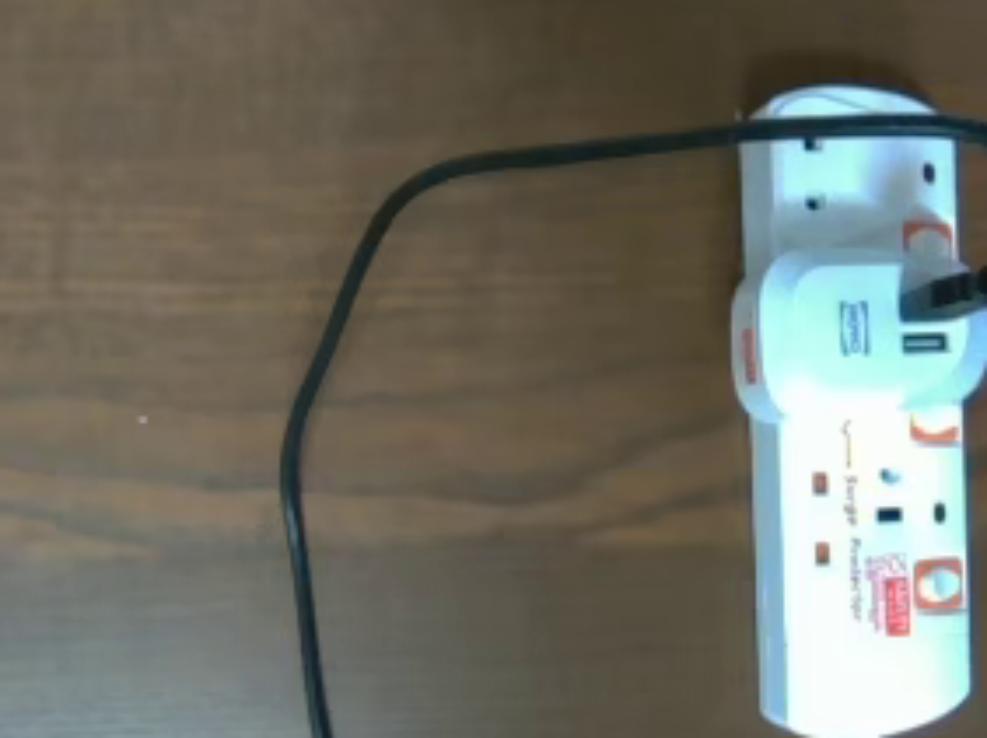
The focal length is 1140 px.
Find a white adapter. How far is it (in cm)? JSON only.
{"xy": [855, 379], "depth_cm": 32.6}
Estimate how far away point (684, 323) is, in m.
0.382
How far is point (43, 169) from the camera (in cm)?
36.7
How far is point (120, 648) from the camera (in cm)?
37.1
